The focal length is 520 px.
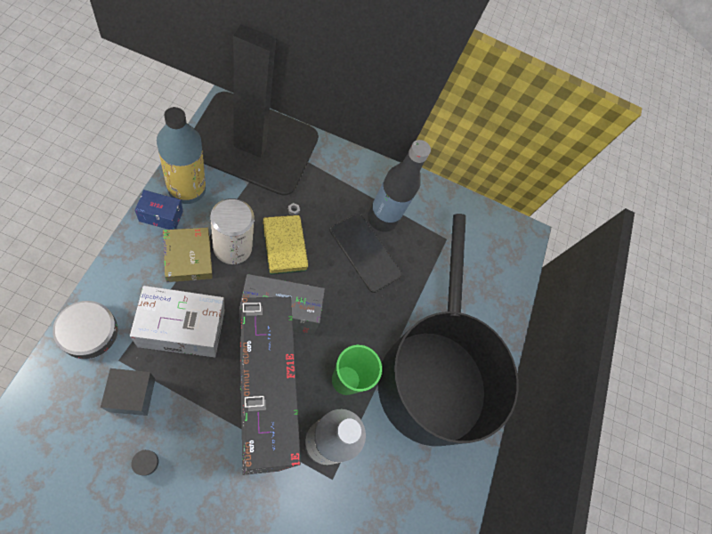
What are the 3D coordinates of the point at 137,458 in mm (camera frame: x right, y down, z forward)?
(-313, 274, 745)

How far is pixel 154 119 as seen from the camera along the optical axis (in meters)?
1.94

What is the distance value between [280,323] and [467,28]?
0.42 metres

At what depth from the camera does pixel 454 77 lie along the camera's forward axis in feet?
3.31

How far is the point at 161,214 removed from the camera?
2.850 ft

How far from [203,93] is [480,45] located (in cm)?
139.7

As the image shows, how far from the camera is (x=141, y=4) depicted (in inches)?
30.82

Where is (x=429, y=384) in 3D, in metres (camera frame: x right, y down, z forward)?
(0.126, 0.201, 0.895)

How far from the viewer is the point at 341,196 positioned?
3.295 feet

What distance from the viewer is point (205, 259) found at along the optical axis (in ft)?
2.86

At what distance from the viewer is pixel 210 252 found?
0.91 m

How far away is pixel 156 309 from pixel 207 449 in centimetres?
22.5

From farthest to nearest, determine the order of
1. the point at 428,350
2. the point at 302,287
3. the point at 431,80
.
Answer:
the point at 428,350 → the point at 302,287 → the point at 431,80

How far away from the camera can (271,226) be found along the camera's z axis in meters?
0.92

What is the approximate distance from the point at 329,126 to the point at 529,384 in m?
0.64

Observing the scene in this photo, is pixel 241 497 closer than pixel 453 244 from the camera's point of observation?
Yes

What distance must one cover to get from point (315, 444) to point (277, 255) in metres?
0.33

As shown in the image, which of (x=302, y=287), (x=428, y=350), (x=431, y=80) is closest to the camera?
(x=431, y=80)

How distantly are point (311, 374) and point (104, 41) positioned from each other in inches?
71.23

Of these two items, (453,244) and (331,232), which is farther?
(331,232)

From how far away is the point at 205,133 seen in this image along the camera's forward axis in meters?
0.98

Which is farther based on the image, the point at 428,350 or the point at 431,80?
the point at 428,350

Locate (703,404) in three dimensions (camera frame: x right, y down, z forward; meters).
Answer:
(1.315, 0.520, 1.970)
